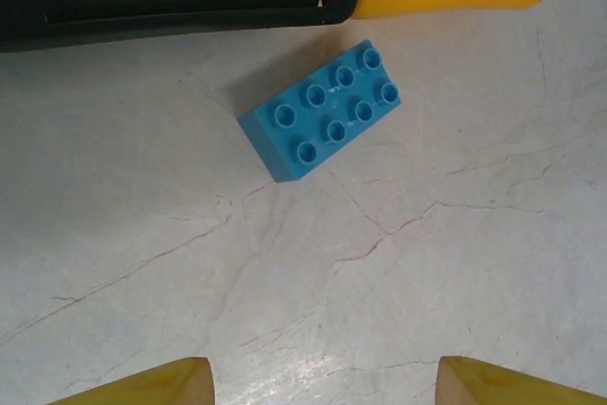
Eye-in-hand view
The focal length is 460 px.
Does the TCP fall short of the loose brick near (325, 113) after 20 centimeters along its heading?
no
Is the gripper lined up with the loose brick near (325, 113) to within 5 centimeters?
yes
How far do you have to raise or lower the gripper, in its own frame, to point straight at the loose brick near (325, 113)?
up by 2.6 centimeters
